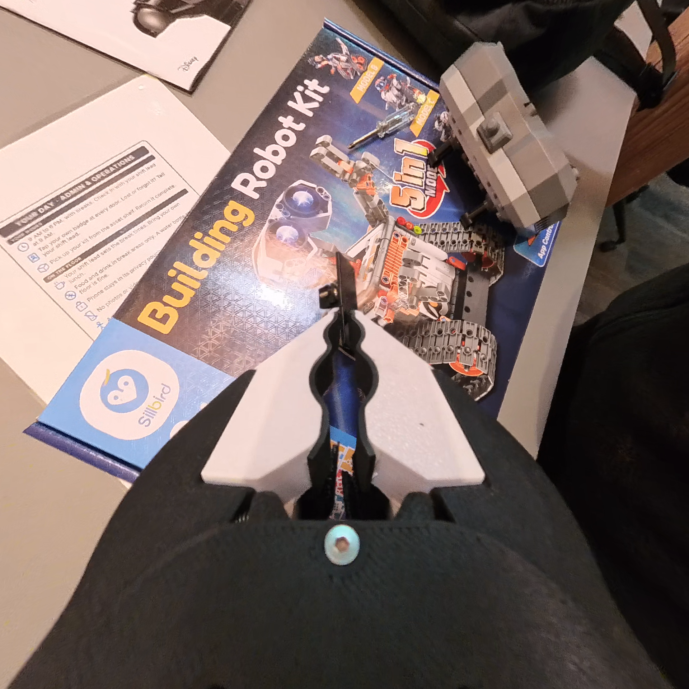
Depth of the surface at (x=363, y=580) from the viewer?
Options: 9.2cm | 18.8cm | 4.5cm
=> 4.5cm
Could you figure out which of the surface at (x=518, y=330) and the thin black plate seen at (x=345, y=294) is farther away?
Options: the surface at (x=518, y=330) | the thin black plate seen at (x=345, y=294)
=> the surface at (x=518, y=330)
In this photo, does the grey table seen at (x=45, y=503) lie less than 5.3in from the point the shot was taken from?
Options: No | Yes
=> No
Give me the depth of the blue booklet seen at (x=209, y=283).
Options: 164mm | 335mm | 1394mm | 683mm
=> 164mm
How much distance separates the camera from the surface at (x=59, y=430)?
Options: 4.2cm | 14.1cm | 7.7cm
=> 14.1cm
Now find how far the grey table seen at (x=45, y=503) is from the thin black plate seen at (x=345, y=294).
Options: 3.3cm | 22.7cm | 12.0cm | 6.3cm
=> 22.7cm
